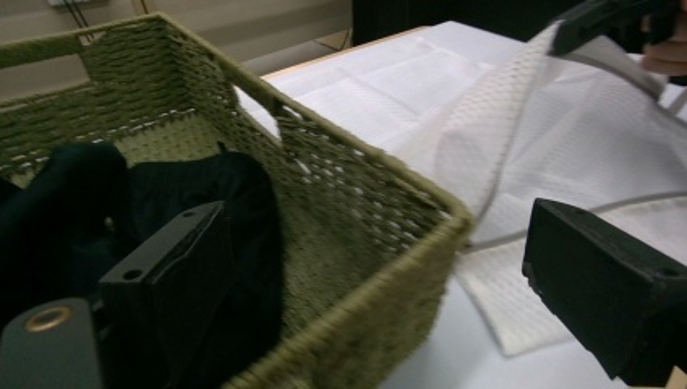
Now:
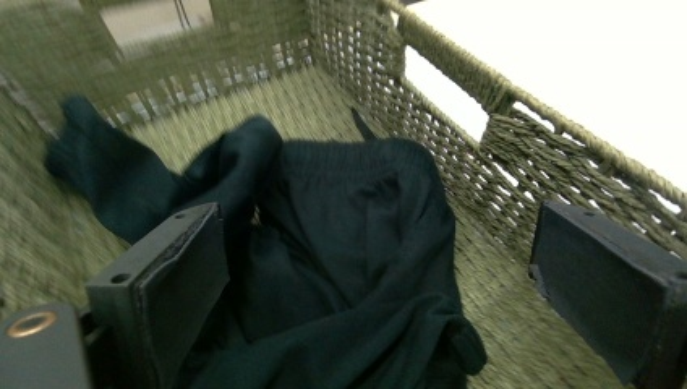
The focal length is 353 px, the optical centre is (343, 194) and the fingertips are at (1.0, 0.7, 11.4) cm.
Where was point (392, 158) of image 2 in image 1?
[219, 166]
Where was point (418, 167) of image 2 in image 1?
[236, 170]
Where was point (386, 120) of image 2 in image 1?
[243, 148]
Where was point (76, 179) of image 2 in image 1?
out of view
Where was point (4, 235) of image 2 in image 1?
out of view
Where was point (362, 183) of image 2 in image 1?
[197, 189]
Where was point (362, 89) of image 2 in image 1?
[225, 126]
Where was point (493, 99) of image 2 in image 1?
[270, 105]
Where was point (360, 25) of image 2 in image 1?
[205, 72]
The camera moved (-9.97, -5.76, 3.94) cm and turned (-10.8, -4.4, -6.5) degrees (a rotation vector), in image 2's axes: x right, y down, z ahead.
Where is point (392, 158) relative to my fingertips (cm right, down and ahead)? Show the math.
In image 1: (219, 166)
Lens distortion: small
Without the rotation = (219, 166) rotated by (10.8, 4.4, 6.5) degrees = (253, 86)
Parallax in x = 253 - 392 = -139 px
Pixels from centre = 253 - 343 = -90 px
Depth = (focal length · move right - pixels from centre · move ahead) / parallax = (353 · (-9.97) - (-90) · 3.94) / (-139) = (-3519.41 - (-354.6)) / (-139) = -3164.81 / (-139) = 22.8 cm
Right of the camera = (x - centre x) · depth / focal length = (392 - 343) · 22.8 / 353 = 3.2 cm
Down from the camera = (y - centre y) · depth / focal length = (158 - 194) · 22.8 / 353 = -2.3 cm
Offset = (right, down, depth) - fingertips = (3.2, -2.3, 22.8) - (1.0, 0.7, 11.4) = (2.2, -3.0, 11.4) cm
Between the fingers? no
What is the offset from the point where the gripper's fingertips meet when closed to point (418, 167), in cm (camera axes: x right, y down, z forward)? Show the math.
In image 1: (236, 170)
Lens distortion: small
Without the rotation = (236, 170) rotated by (10.8, 4.4, 6.5) degrees = (269, 92)
Parallax in x = 269 - 418 = -149 px
Pixels from centre = 269 - 343 = -74 px
Depth = (focal length · move right - pixels from centre · move ahead) / parallax = (353 · (-9.97) - (-74) · 3.94) / (-149) = (-3519.41 - (-291.56)) / (-149) = -3227.85 / (-149) = 21.7 cm
Right of the camera = (x - centre x) · depth / focal length = (418 - 343) · 21.7 / 353 = 4.6 cm
Down from the camera = (y - centre y) · depth / focal length = (167 - 194) · 21.7 / 353 = -1.7 cm
Offset = (right, down, depth) - fingertips = (4.6, -1.7, 21.7) - (1.0, 0.7, 11.4) = (3.6, -2.4, 10.3) cm
Between the fingers? no
